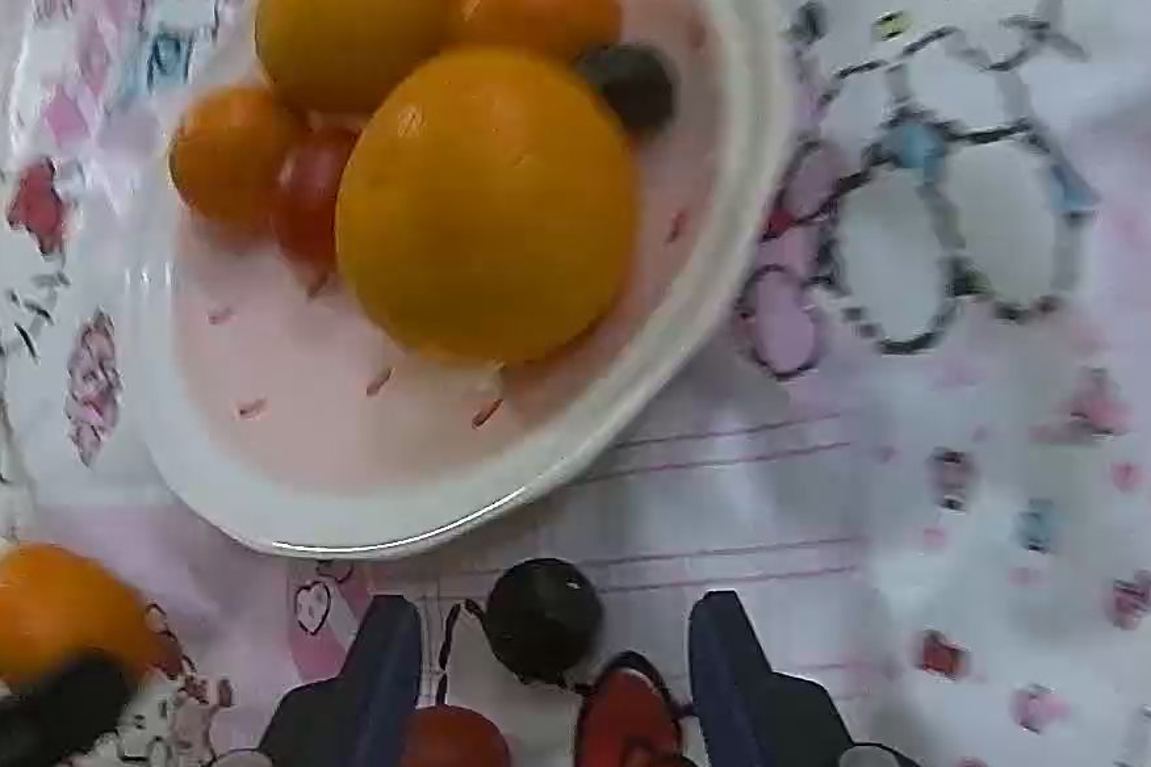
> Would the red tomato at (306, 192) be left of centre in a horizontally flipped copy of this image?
no
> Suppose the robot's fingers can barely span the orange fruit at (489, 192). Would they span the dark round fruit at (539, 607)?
yes
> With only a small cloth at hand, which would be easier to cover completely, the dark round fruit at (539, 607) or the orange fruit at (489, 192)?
the dark round fruit
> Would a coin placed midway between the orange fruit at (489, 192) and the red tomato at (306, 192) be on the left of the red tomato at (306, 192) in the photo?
no
